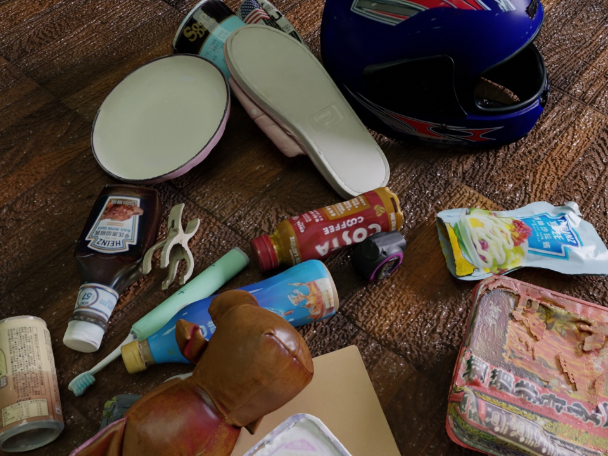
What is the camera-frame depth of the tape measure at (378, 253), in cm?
65.1
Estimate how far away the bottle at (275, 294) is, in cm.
59.5
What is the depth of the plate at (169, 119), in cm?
73.8
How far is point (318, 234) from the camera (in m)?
0.64
